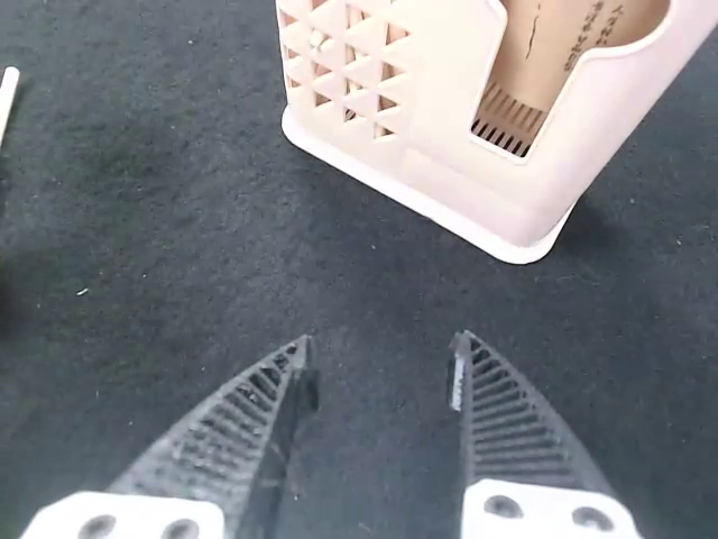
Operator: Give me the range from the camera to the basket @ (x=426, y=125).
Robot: 19.5 centimetres
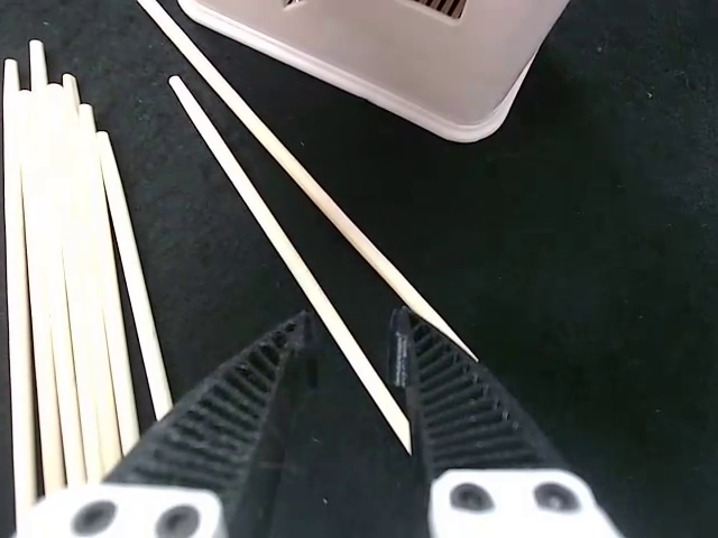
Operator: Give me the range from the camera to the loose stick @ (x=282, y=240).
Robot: 18.9 centimetres
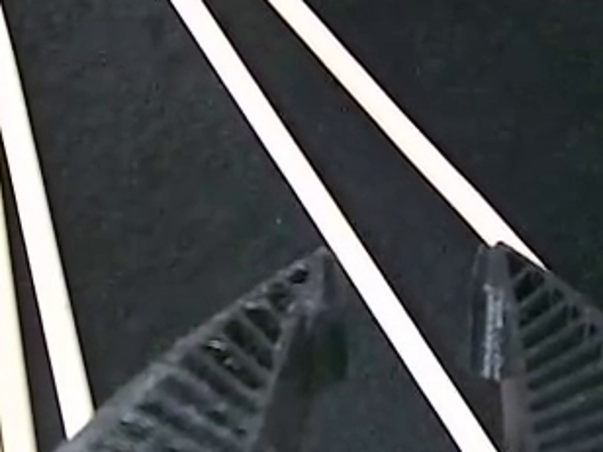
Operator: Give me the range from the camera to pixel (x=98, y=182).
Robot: 19.6 centimetres
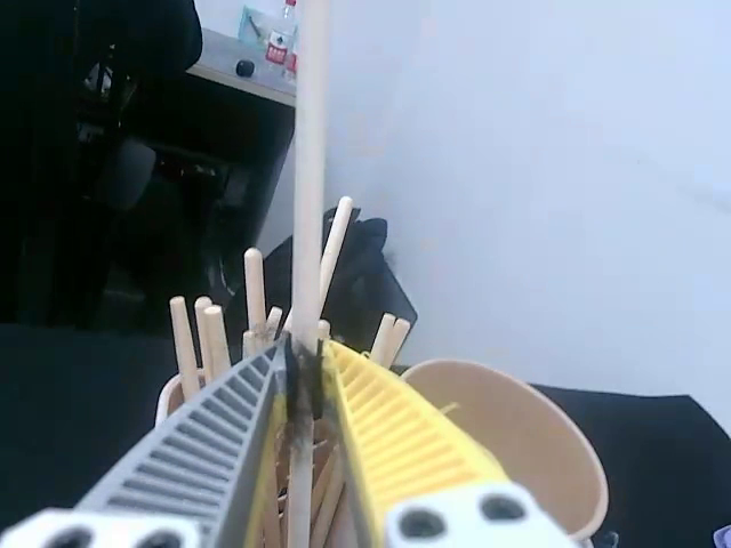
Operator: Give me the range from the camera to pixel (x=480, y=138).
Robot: 96.0 centimetres
